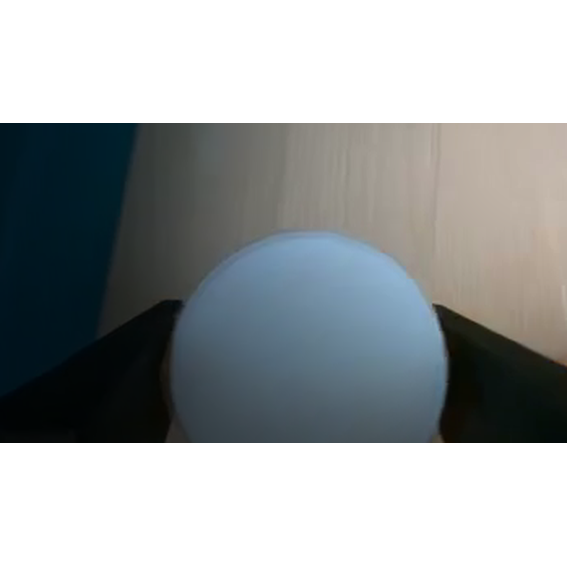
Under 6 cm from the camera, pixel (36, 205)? No
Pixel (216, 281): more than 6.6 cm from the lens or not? Yes
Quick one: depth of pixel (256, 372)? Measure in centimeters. 8.4 cm
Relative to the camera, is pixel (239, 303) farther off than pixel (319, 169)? No
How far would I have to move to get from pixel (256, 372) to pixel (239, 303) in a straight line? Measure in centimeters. 1.1 cm
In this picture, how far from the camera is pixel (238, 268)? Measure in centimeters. 8.6 cm
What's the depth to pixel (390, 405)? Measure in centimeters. 8.4 cm
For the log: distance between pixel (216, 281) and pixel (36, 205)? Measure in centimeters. 3.9 cm
